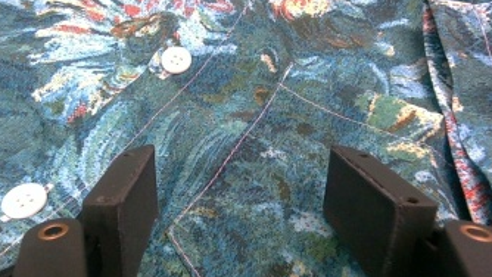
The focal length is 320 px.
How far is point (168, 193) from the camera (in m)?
0.103
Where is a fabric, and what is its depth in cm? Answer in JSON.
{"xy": [330, 67], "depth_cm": 13.6}
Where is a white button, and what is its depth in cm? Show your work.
Pixel: (177, 55)
Edge pixels: (161, 60), (190, 60)
Size in pixels = 190 - 161 = 29 px
Real size ≈ 1.3 cm
Distance from the camera = focal length × real size / size in pixels = 320 × 1.3 / 29 = 14.3 cm
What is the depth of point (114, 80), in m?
0.130
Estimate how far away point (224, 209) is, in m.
0.103
